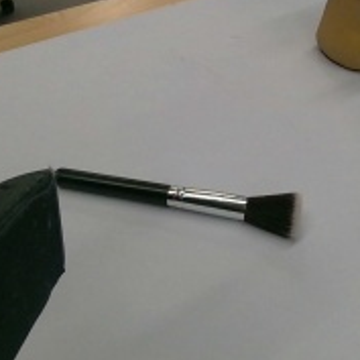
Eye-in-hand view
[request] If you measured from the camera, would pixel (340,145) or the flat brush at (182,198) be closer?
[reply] flat brush at (182,198)
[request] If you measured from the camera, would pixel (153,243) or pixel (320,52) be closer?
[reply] pixel (153,243)
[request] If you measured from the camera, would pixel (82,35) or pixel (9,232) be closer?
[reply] pixel (9,232)
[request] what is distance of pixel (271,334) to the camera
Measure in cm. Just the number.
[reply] 20.7
